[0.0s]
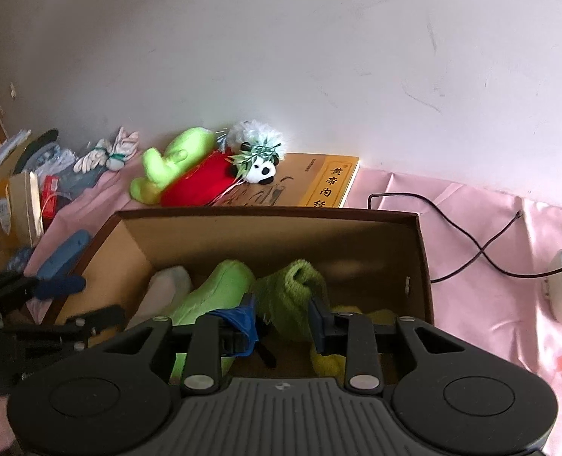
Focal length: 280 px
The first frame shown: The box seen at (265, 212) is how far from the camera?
248 millimetres.
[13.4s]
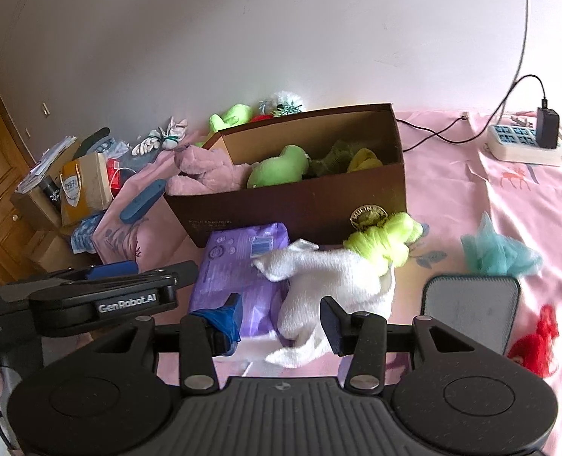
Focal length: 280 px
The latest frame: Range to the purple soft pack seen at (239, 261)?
309 millimetres.
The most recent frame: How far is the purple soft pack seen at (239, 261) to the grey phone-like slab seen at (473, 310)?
238 millimetres.
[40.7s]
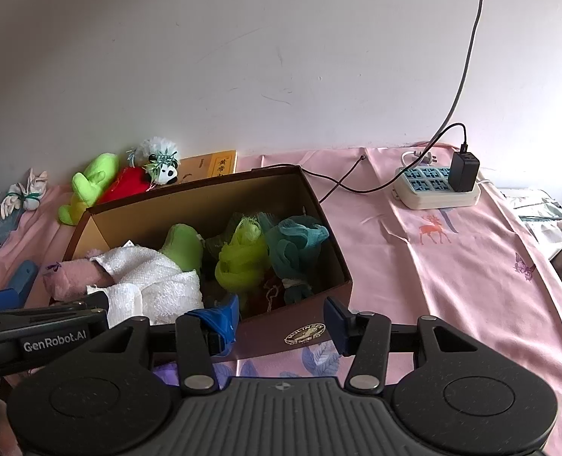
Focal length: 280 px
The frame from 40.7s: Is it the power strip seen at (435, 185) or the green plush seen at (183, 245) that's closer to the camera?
The green plush.
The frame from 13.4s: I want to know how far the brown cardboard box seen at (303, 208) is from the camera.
324 millimetres.
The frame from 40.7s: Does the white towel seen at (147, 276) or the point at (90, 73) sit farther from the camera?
The point at (90, 73).
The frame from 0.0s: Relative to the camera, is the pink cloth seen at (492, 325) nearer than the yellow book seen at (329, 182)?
Yes.
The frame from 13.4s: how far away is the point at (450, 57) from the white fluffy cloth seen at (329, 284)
612 millimetres.
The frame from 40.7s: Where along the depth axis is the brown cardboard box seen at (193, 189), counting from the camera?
373 millimetres.
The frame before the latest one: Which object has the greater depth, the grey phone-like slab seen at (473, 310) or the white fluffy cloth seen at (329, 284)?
The white fluffy cloth.
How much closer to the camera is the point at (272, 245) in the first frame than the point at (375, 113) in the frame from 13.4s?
153 millimetres.
